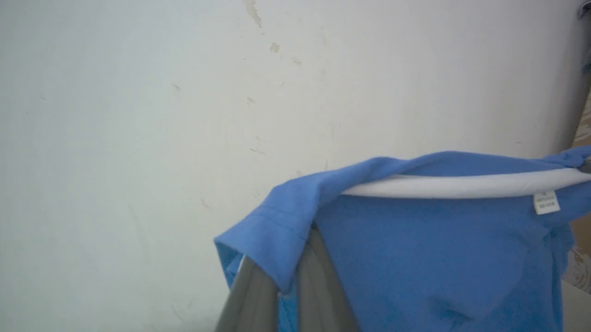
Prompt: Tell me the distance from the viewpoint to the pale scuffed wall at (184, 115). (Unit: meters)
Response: ~0.402 m.

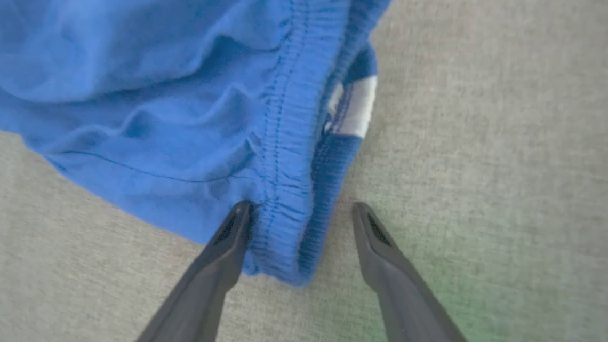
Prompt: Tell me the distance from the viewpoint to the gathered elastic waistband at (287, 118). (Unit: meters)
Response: ~0.092 m.

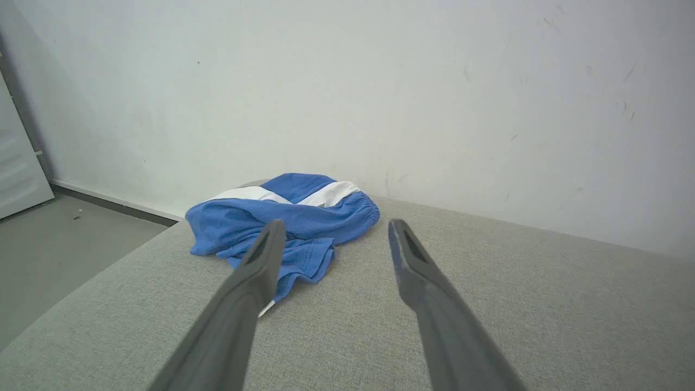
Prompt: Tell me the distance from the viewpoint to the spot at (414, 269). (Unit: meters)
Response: ~0.079 m.

